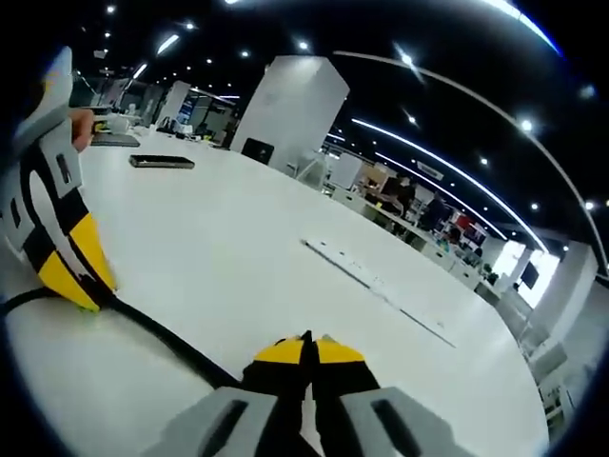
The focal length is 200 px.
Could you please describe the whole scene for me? This is a wide, fisheye view across a large white table in an open office with a dark ceiling and bright strip lights. Black, yellow and grey gripper parts show at the bottom, with a similarly coloured device and part of a hand at the left. Desks, people and pale pillars can be seen in the background.
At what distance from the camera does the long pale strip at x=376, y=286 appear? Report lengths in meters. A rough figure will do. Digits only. 0.3
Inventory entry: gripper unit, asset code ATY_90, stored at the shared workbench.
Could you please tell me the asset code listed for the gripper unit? The asset code listed for the gripper unit is ATY_90.
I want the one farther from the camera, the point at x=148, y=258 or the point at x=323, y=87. point at x=323, y=87
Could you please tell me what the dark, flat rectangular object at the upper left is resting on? The white tabletop.
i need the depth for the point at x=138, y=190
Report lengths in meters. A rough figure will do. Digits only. 0.2
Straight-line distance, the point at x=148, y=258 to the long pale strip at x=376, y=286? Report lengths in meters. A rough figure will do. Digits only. 0.3
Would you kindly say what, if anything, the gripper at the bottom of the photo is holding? It doesn't appear to be holding anything.
